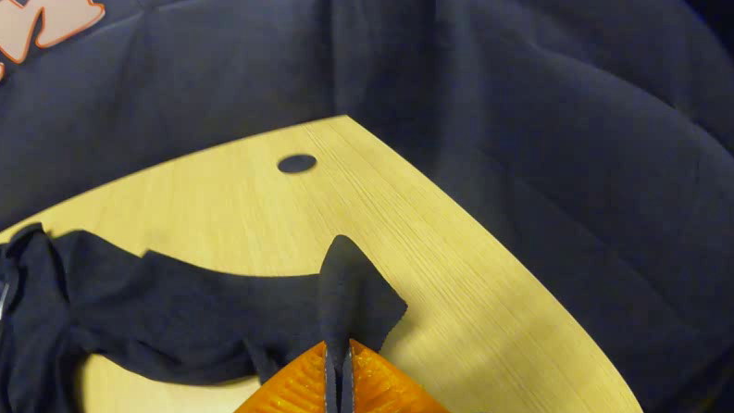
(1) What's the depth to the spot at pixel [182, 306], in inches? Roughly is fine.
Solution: 8 in
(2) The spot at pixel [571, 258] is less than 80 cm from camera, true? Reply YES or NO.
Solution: YES
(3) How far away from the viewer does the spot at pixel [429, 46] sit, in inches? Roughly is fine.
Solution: 25 in
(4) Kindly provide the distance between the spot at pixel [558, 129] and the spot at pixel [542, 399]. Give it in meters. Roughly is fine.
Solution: 0.57 m
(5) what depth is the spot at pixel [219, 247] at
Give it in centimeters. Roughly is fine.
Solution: 28 cm
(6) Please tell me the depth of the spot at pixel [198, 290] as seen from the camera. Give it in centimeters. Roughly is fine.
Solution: 23 cm
